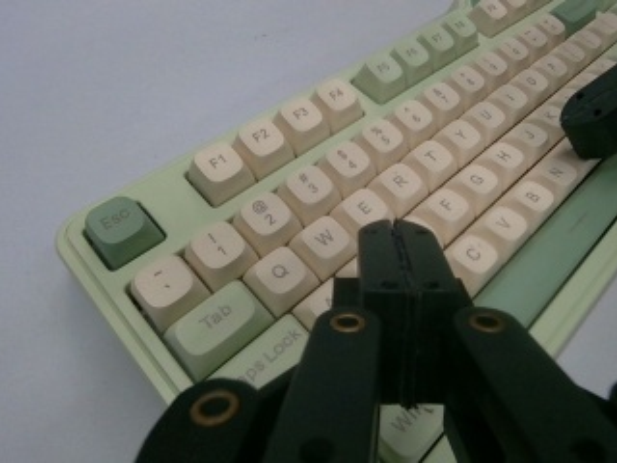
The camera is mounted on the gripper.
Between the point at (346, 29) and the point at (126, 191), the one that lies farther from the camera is the point at (346, 29).
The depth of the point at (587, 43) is 20.4 cm.
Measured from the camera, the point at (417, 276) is 7.7 cm away.
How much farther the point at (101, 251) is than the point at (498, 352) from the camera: 7.6 cm.
